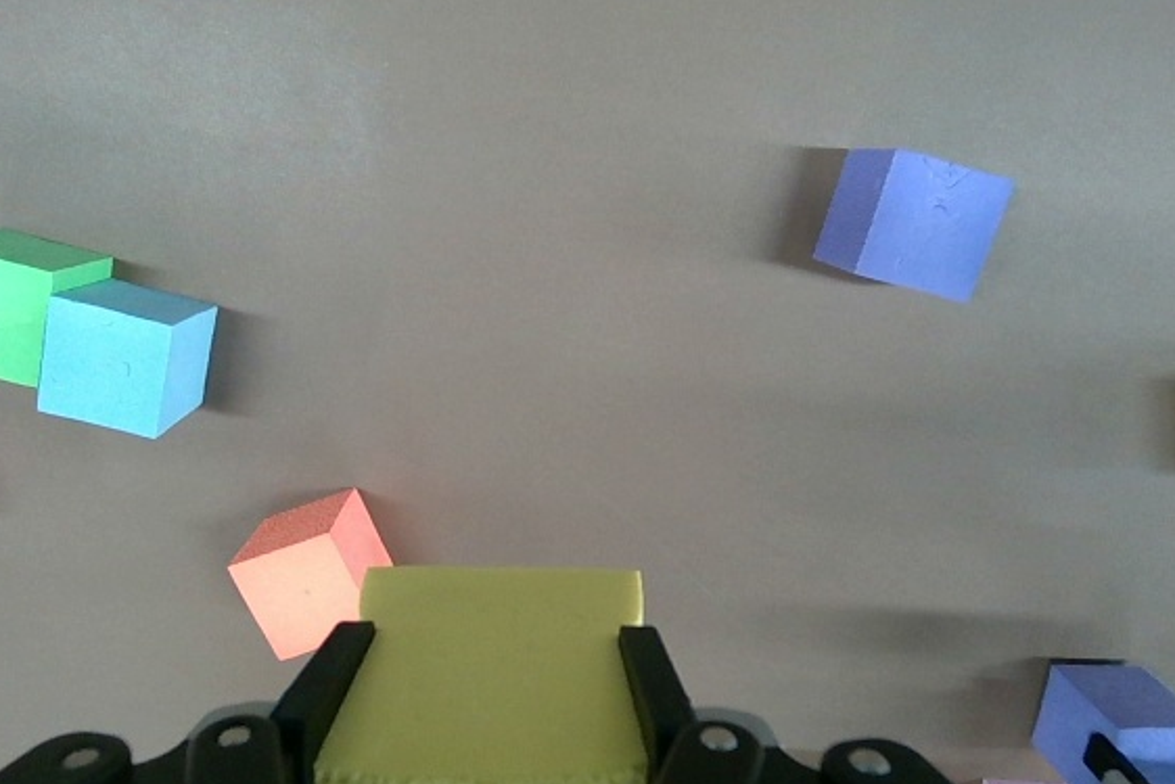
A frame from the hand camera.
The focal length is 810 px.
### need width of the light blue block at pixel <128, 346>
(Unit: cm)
7.9cm

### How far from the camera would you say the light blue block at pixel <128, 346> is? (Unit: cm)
38.8cm

